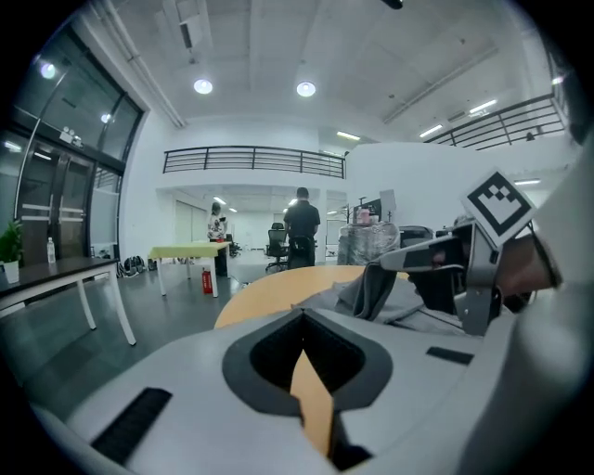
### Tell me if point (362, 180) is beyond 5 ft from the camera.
Yes.

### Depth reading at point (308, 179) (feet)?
13.7 ft.

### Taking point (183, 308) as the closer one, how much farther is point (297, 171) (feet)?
9.5 ft.

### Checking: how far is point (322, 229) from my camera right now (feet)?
14.5 ft.

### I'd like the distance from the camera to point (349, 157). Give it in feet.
13.6 ft.

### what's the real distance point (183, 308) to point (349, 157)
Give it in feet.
18.1 ft.

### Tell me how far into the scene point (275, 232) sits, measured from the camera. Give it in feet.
12.3 ft.

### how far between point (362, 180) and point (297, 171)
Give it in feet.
6.7 ft.

